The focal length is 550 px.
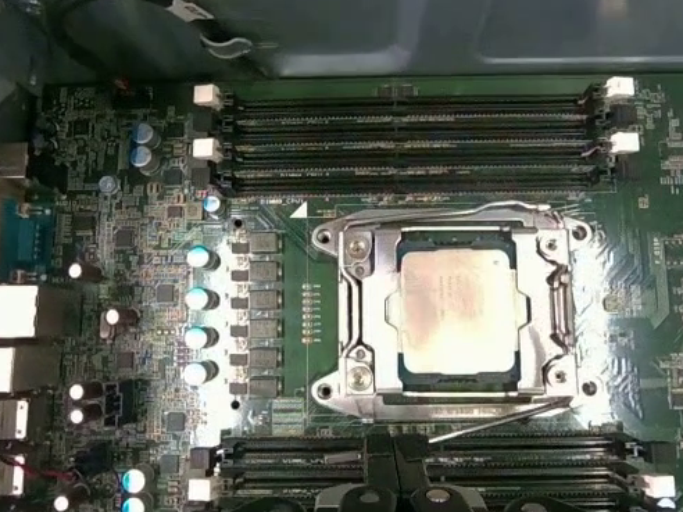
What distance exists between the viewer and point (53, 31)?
0.547ft

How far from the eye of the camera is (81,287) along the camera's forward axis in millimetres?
207

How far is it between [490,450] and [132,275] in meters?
0.14

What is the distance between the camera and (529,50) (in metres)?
0.20

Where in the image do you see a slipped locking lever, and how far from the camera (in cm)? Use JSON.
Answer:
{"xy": [500, 421], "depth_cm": 19.2}

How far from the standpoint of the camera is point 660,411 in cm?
19.1

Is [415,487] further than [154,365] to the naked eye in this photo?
No

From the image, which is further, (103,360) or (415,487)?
(103,360)

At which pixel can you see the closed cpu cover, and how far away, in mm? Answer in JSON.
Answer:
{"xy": [560, 311], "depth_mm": 191}

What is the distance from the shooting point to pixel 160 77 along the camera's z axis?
214 mm

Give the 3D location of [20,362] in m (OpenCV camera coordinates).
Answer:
(-0.104, 0.034, 0.180)

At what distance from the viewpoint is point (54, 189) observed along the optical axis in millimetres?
206

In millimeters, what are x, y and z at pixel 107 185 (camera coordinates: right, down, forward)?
(-88, -27, 209)

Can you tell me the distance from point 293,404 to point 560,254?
10.9 cm

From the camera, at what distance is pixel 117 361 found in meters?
0.20

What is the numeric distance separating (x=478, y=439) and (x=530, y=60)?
139 mm

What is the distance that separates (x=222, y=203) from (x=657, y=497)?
6.92 inches

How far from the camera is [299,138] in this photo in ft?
0.68
